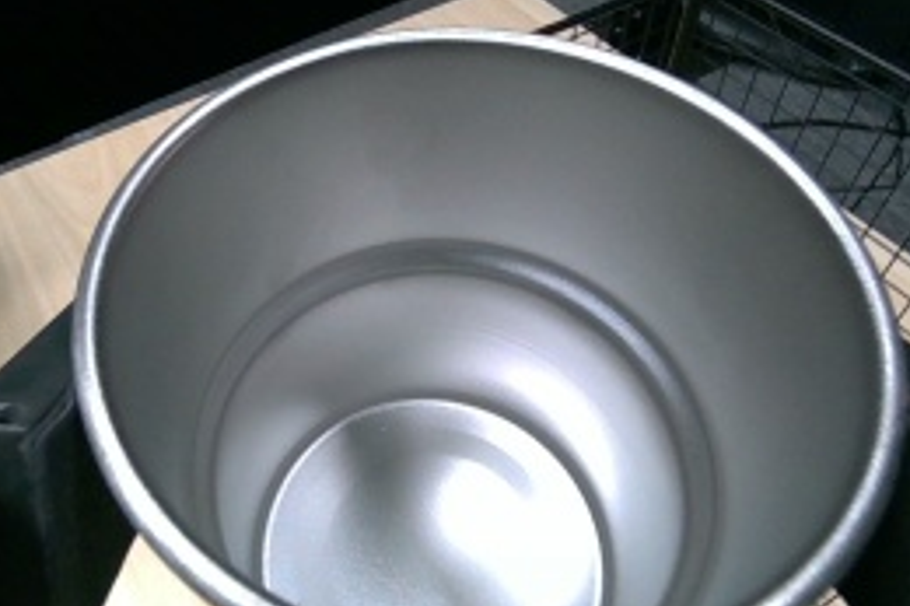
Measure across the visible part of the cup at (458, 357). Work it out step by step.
Physical size ≈ 6.7 cm
Opposite edges: (75, 357), (901, 357)
Size in pixels = 901 - 75 = 826 px
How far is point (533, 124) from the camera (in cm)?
9.1
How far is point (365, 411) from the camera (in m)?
0.12
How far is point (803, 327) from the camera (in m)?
0.07
